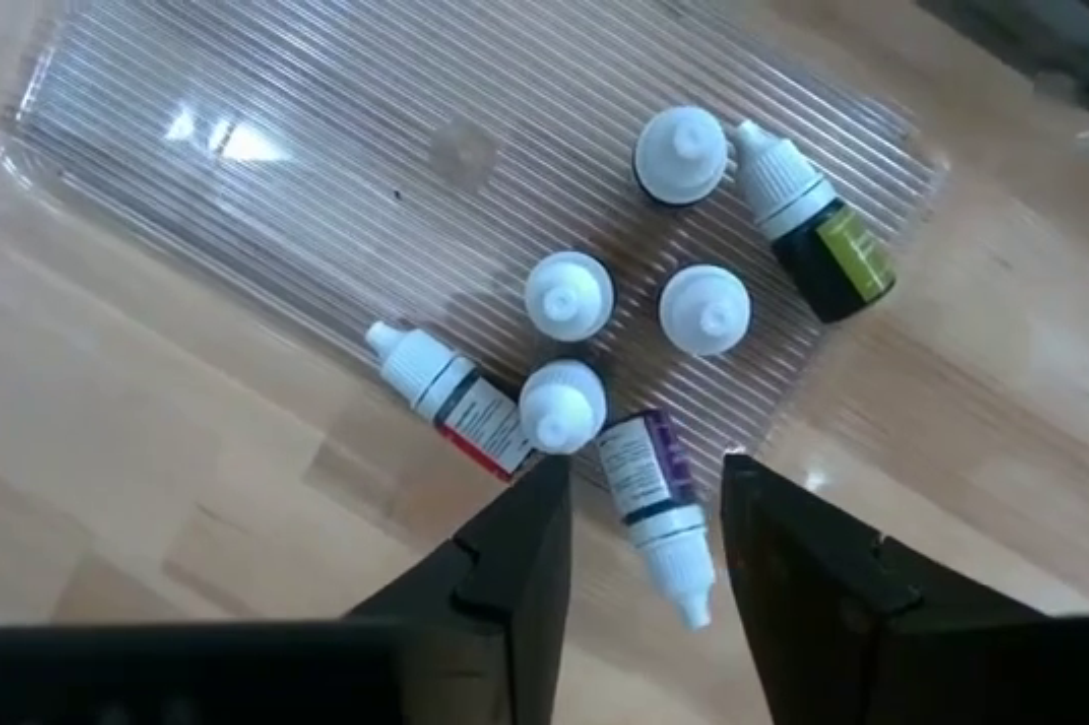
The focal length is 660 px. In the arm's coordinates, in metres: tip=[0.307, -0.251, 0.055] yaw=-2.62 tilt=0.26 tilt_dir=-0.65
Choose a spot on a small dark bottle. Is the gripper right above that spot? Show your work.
Small dark bottle: at (829, 252)
Where the gripper would land: (648, 429)
Gap right in the picture ≈ 0.039 m
Gap up in the picture ≈ 0.039 m
Picture right, in the arm's axes = (cos(yaw), sin(yaw)) = (cos(-2.62), sin(-2.62)) = (-0.867, -0.498)
Picture up, in the arm's axes = (-sin(yaw), cos(yaw)) = (0.498, -0.867)
Move = gap right × picture right + gap up × picture up = 0.039 × (-0.867, -0.498) + 0.039 × (0.498, -0.867) = (-0.014, -0.053) m
New position = tip + move = (0.307, -0.251) + (-0.014, -0.053) = (0.293, -0.304) m
Distance to move = √((-0.014)² + (-0.053)²) = 0.055 m
Lined up (within 0.02 m)? 0.055 ≥ 0.02, so no
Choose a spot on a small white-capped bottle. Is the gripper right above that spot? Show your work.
Small white-capped bottle: at (460, 403)
Where the gripper would land: (648, 429)
Gap right in the picture ≈ -0.042 m
Gap up in the picture ≈ 0.005 m
Picture right, in the arm's axes = (cos(yaw), sin(yaw)) = (cos(-2.62), sin(-2.62)) = (-0.867, -0.498)
Picture up, in the arm's axes = (-sin(yaw), cos(yaw)) = (0.498, -0.867)
Move = gap right × picture right + gap up × picture up = -0.042 × (-0.867, -0.498) + 0.005 × (0.498, -0.867) = (0.039, 0.017) m
New position = tip + move = (0.307, -0.251) + (0.039, 0.017) = (0.346, -0.234) m
Distance to move = √(0.039² + 0.017²) = 0.043 m
Lined up (within 0.02 m)? 0.043 ≥ 0.02, so no
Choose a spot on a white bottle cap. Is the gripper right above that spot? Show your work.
White bottle cap: at (681, 153)
Where the gripper would land: (648, 429)
Gap right in the picture ≈ 0.005 m
Gap up in the picture ≈ 0.056 m
Picture right, in the arm's axes = (cos(yaw), sin(yaw)) = (cos(-2.62), sin(-2.62)) = (-0.867, -0.498)
Picture up, in the arm's axes = (-sin(yaw), cos(yaw)) = (0.498, -0.867)
Move = gap right × picture right + gap up × picture up = 0.005 × (-0.867, -0.498) + 0.056 × (0.498, -0.867) = (0.024, -0.051) m
New position = tip + move = (0.307, -0.251) + (0.024, -0.051) = (0.331, -0.302) m
Distance to move = √(0.024² + (-0.051)²) = 0.056 m
Lined up (within 0.02 m)? 0.056 ≥ 0.02, so no
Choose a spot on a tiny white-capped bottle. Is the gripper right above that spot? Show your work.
Tiny white-capped bottle: at (563, 394)
Where the gripper would land: (648, 429)
Gap right in the picture ≈ -0.018 m
Gap up in the picture ≈ 0.009 m
Picture right, in the arm's axes = (cos(yaw), sin(yaw)) = (cos(-2.62), sin(-2.62)) = (-0.867, -0.498)
Picture up, in the arm's axes = (-sin(yaw), cos(yaw)) = (0.498, -0.867)
Move = gap right × picture right + gap up × picture up = -0.018 × (-0.867, -0.498) + 0.009 × (0.498, -0.867) = (0.020, 0.001) m
New position = tip + move = (0.307, -0.251) + (0.020, 0.001) = (0.327, -0.250) m
Distance to move = √(0.020² + 0.001²) = 0.02002 m
Lined up (within 0.02 m)? 0.02002 ≥ 0.02, so no
